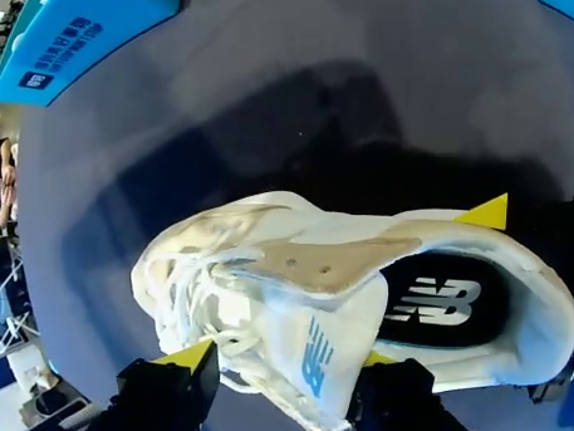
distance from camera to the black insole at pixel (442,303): 13.3 centimetres
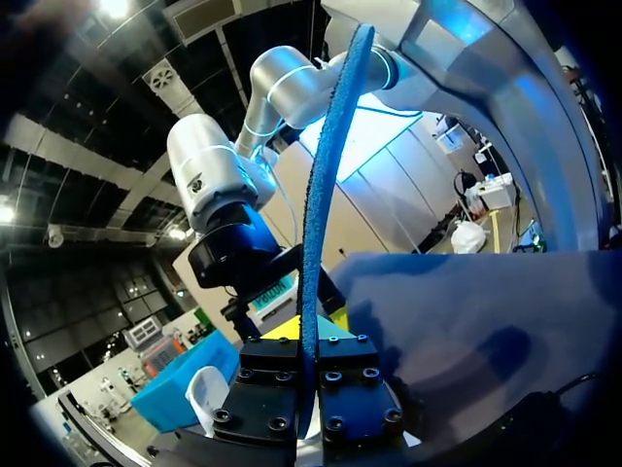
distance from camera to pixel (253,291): 21.5 centimetres
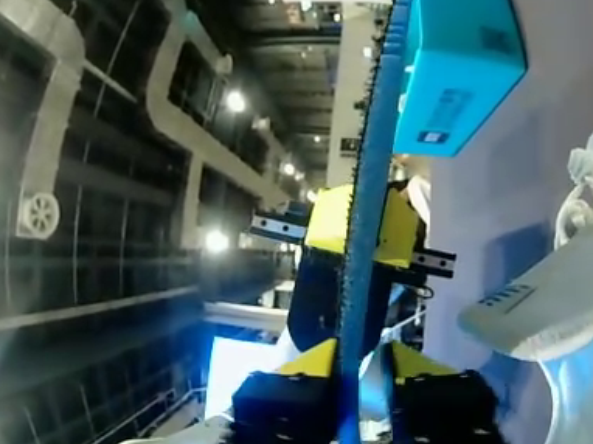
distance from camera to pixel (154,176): 586.1 centimetres
